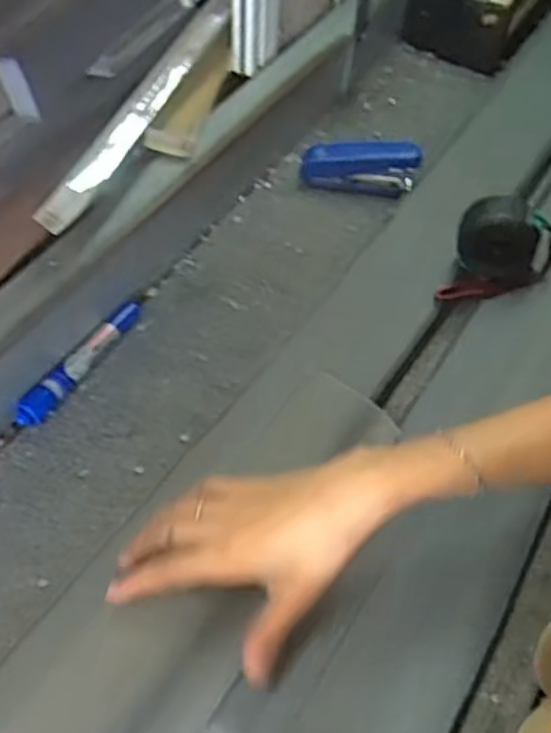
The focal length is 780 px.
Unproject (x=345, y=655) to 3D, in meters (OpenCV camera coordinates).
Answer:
(0.041, 0.171, 0.462)

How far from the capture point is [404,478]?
1.384ft

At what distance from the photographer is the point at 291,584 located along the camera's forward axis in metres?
0.426

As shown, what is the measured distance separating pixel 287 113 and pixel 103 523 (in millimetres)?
468

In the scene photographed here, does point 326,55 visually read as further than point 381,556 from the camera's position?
Yes

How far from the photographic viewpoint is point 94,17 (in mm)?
639

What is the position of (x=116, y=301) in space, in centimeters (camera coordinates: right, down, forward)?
(-13.7, -5.6, 66.4)

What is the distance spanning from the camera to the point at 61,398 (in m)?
0.598

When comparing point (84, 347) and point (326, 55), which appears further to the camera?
point (326, 55)

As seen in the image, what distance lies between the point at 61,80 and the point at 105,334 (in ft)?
0.674

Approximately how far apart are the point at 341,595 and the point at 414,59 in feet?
2.208

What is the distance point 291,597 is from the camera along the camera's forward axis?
1.396 feet

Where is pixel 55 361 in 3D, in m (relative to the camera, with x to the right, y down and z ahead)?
(-0.174, -0.004, 0.609)

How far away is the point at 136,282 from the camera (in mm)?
675

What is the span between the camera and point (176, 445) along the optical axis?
1.896 feet

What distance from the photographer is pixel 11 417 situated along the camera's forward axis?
0.583m

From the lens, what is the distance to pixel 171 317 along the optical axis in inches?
25.79

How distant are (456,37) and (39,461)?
681 mm

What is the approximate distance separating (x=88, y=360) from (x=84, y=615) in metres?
0.214

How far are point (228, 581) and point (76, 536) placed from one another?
0.477 ft

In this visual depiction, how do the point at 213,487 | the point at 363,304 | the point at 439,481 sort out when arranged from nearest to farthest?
1. the point at 439,481
2. the point at 213,487
3. the point at 363,304

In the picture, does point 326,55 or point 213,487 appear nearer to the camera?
point 213,487

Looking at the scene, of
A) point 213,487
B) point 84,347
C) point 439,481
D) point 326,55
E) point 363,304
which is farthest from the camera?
point 326,55
